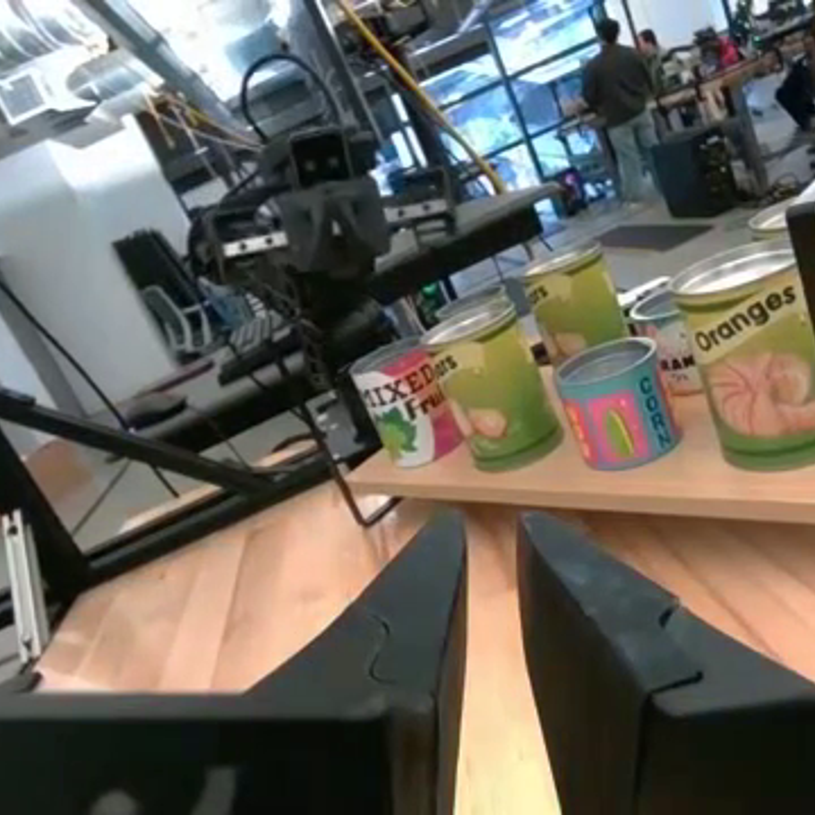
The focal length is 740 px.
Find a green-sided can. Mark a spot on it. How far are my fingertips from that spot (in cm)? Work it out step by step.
Where the fingertips would meet: at (500, 539), depth ≈ 10.9 cm
Green-sided can: at (476, 347), depth ≈ 47.2 cm
Ahead = object depth − fingertip depth = 47.2 − 10.9 = 36.3 cm
Right of the fingertips ≈ 2.0 cm
Down from the fingertips ≈ -6.0 cm
Distance = √(ahead² + right² + down²) = √(36.3² + 2.0² + (-6.0)²) = 36.8 cm
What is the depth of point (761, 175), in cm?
471.0
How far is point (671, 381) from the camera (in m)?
0.494
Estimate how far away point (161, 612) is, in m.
0.636
